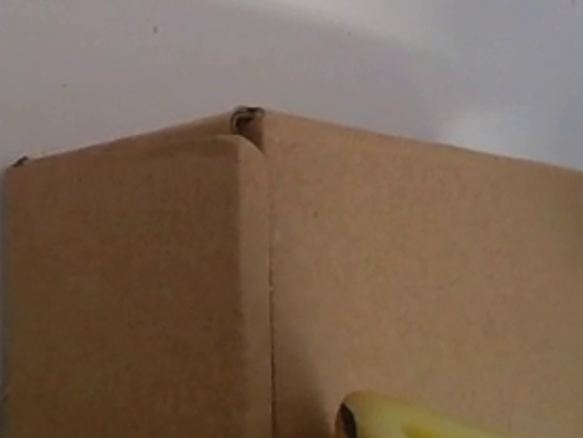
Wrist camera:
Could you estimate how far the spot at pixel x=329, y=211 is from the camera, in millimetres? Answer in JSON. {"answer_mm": 103}
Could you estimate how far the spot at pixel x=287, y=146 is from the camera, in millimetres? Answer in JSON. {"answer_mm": 96}
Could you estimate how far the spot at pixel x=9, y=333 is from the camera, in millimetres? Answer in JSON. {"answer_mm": 106}
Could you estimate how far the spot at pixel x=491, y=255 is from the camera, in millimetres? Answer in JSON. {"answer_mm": 145}
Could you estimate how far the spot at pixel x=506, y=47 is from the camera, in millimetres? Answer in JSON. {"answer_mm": 283}
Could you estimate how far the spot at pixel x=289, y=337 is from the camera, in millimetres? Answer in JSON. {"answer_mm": 94}
